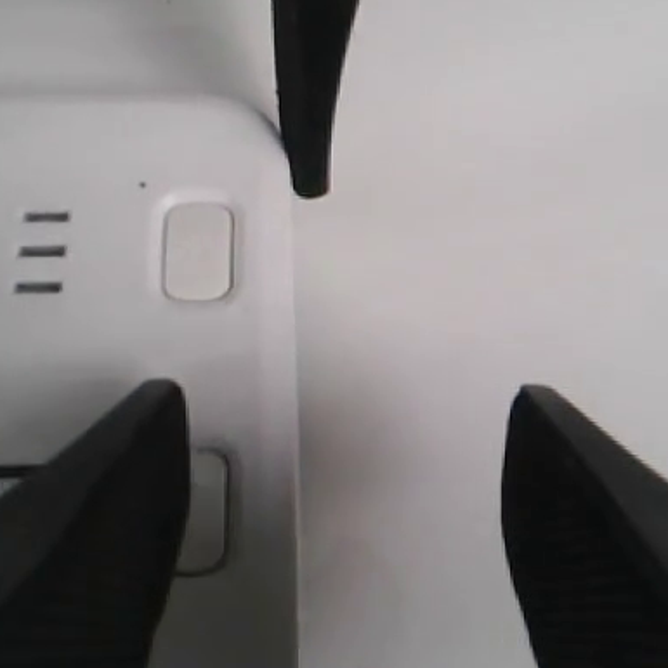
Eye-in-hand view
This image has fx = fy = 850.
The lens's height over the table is 159 mm.
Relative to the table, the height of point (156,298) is 28 mm.
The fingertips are 36 mm off the table.
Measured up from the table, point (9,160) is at 29 mm.
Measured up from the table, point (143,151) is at 28 mm.
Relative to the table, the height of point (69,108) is 28 mm.
